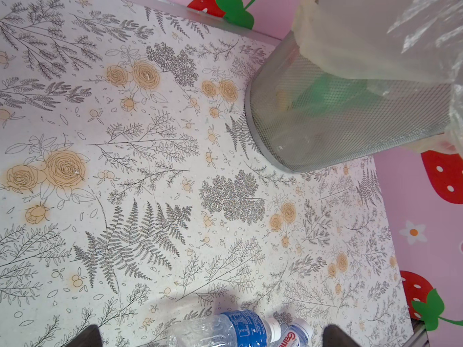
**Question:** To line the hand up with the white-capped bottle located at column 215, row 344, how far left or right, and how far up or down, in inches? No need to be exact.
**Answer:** 0 in to the left, 7 in down

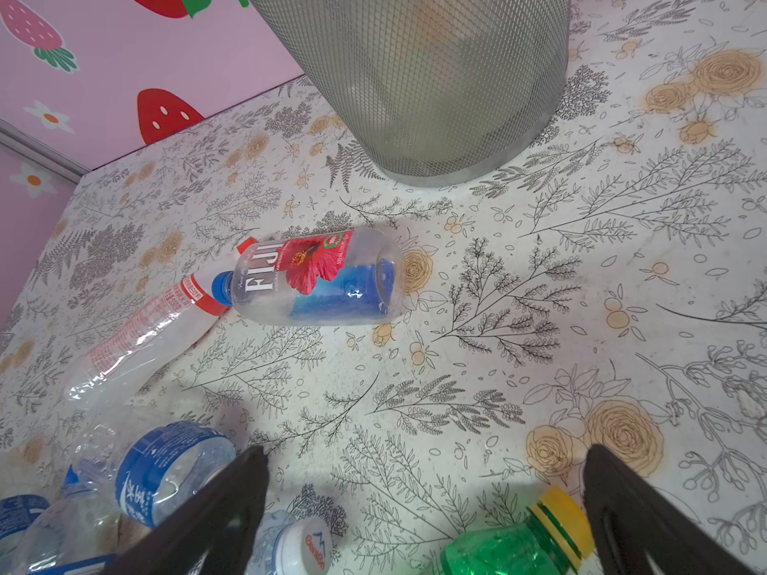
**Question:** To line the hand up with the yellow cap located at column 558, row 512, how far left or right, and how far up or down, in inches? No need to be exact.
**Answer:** 3 in to the right, 3 in down

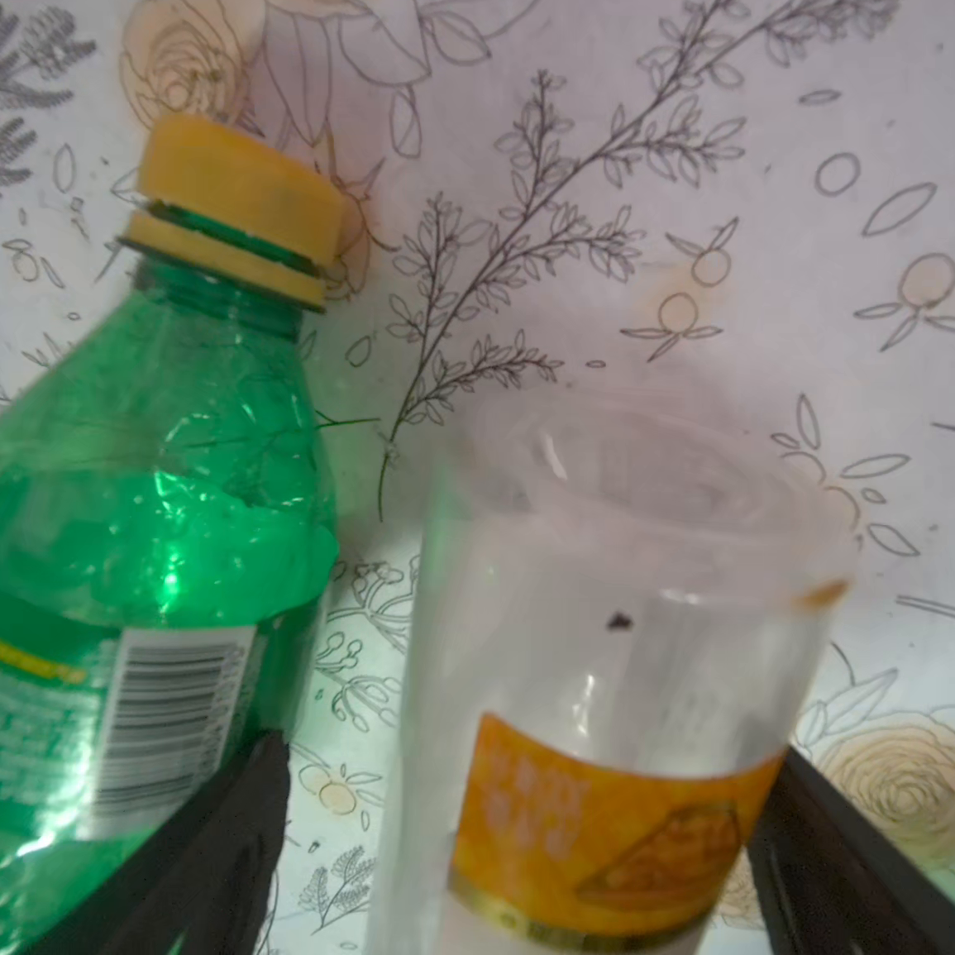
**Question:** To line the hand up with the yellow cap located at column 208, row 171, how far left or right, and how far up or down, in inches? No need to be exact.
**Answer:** 2 in to the left, 3 in up

